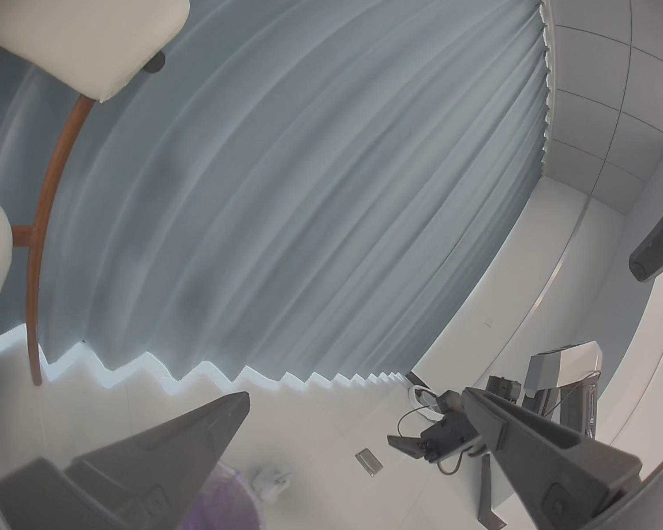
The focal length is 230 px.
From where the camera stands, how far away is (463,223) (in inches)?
46.42

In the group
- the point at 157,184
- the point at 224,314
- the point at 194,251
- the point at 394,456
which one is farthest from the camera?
the point at 394,456

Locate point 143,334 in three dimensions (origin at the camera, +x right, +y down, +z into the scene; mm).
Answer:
(-507, 172, 497)

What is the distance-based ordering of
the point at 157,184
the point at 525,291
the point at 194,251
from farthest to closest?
the point at 525,291, the point at 194,251, the point at 157,184

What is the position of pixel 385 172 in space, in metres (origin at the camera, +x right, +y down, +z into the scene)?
(0.168, -0.300, 0.697)

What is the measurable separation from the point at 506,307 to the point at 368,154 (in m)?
1.977

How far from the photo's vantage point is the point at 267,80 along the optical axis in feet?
1.303

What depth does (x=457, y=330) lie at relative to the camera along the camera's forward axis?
194.3cm

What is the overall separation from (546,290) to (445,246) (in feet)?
4.671

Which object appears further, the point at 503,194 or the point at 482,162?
the point at 503,194

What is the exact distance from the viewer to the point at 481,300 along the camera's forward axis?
1894 millimetres

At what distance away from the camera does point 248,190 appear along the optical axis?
0.545m

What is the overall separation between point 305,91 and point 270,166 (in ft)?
0.655

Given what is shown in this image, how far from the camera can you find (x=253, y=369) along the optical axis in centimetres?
87.1

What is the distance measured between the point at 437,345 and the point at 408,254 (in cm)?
147.0

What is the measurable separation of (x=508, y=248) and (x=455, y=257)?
3.627 feet

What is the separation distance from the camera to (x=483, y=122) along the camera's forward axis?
0.837m

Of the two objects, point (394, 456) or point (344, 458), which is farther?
point (394, 456)

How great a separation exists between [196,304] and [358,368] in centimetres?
107.3

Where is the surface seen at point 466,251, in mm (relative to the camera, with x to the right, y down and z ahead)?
(908, -104, 1386)

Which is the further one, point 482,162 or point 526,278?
point 526,278

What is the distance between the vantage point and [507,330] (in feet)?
5.502

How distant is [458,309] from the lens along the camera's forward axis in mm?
1993
